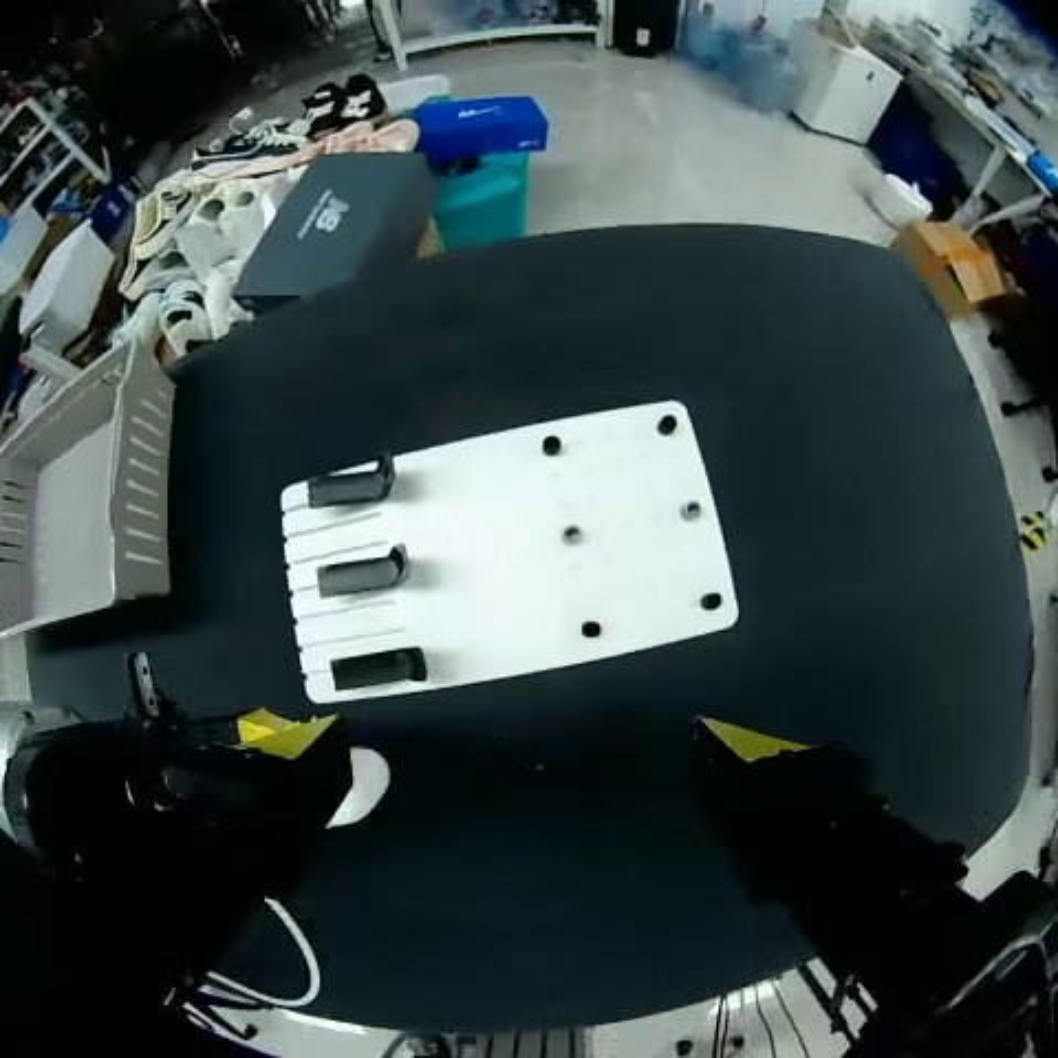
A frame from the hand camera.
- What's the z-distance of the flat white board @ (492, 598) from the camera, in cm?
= 29.4
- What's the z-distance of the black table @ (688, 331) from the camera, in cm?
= 31.6
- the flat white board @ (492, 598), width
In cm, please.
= 15.8
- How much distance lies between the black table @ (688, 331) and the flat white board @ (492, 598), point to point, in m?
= 0.251
